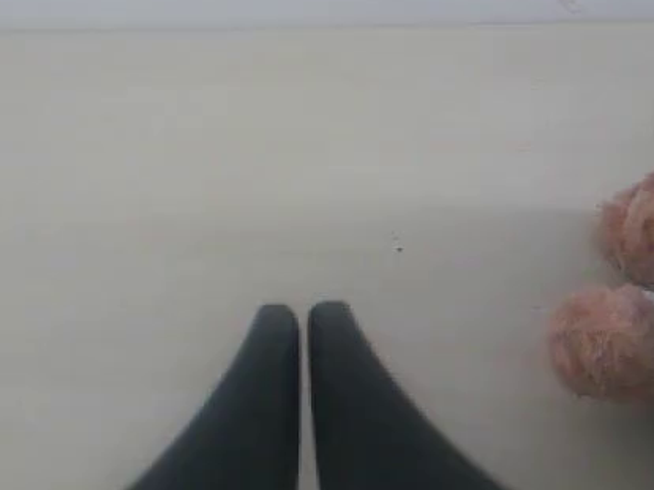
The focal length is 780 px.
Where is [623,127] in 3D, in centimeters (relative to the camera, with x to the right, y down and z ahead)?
(19.7, -7.9, 52.2)

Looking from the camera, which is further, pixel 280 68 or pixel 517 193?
pixel 280 68

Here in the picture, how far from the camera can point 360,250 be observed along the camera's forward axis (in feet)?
1.408

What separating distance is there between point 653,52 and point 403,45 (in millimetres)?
193

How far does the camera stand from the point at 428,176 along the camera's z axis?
19.02 inches

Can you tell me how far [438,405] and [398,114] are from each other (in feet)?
0.837

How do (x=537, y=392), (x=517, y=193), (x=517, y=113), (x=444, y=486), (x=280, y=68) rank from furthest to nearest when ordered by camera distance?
(x=280, y=68), (x=517, y=113), (x=517, y=193), (x=537, y=392), (x=444, y=486)

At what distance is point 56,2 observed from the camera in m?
0.648

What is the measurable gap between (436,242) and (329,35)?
292mm

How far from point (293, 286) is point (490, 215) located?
0.412 ft

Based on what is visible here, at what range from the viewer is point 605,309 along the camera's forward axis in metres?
0.302

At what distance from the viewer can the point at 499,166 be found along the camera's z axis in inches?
19.24

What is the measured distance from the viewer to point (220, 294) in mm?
403

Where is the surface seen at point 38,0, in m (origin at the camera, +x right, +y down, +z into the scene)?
(-0.249, -0.210, 0.647)

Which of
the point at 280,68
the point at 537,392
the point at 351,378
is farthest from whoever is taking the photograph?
the point at 280,68

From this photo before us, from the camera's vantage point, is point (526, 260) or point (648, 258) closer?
point (648, 258)

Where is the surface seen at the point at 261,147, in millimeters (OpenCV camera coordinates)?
(-44, -65, 514)

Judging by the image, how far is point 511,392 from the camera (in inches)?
13.83

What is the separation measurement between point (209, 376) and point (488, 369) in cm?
12.6

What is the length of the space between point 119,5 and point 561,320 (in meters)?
0.493

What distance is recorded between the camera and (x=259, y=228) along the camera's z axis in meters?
0.446

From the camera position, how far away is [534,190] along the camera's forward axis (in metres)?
0.468
